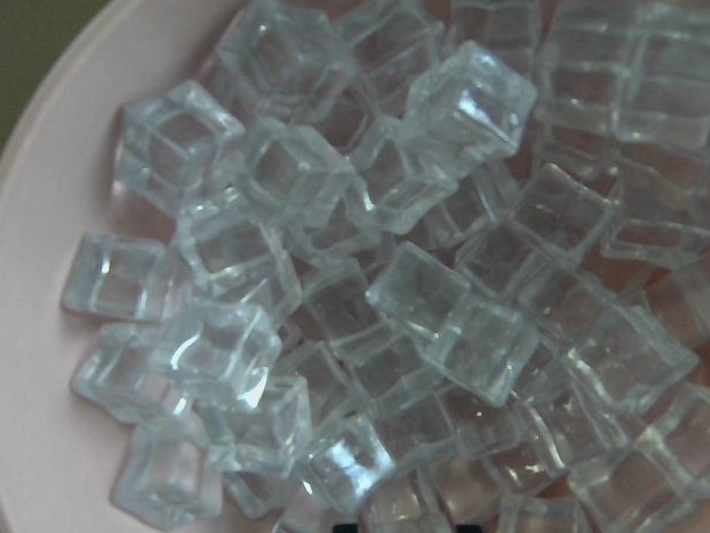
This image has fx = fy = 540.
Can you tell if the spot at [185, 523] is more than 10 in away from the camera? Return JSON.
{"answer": false}

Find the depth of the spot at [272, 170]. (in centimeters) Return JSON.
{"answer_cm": 13.6}

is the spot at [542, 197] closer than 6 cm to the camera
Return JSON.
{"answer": false}

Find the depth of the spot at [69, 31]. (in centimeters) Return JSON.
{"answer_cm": 19.2}

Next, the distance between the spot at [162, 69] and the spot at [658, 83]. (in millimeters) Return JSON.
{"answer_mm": 118}

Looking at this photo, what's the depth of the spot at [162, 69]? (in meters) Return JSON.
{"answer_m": 0.120}

